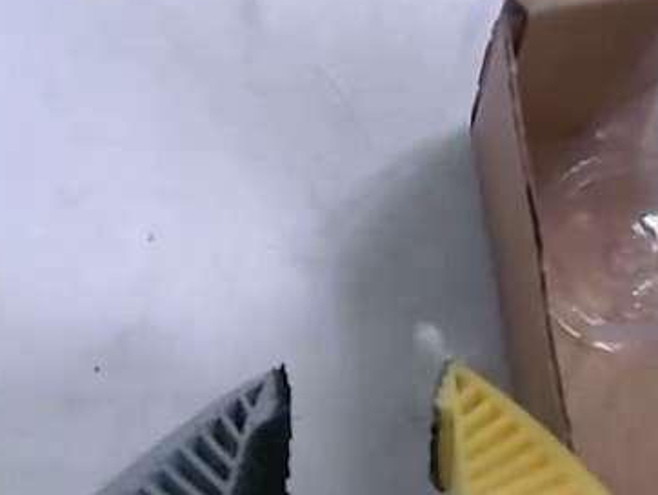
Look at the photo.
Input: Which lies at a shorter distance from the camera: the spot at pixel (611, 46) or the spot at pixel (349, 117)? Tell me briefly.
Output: The spot at pixel (611, 46).
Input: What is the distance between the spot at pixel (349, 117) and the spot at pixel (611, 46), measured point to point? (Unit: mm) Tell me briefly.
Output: That's roughly 52 millimetres.
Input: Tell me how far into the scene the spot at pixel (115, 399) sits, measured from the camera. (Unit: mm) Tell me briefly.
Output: 149 millimetres from the camera.
